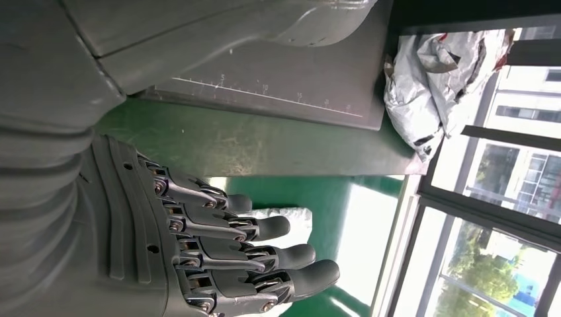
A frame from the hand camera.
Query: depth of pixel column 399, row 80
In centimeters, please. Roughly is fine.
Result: 38
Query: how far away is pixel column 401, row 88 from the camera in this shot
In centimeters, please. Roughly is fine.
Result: 38
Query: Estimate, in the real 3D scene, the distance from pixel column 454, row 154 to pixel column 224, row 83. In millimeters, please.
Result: 2358
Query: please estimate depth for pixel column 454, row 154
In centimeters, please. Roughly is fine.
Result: 216
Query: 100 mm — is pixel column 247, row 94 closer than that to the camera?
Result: no
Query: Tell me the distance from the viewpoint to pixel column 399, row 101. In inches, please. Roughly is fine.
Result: 15
